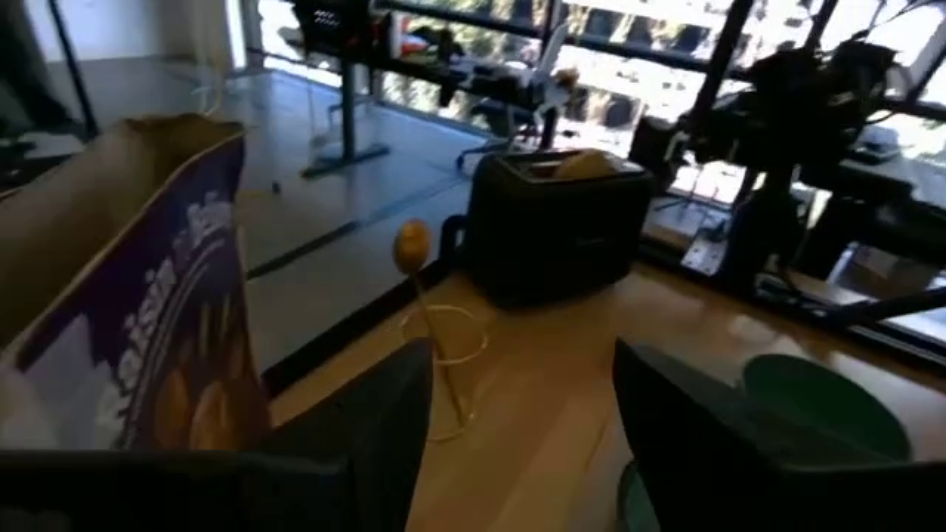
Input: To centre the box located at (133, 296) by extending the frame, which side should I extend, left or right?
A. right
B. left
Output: B.
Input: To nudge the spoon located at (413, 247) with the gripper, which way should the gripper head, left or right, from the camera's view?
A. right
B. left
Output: B.
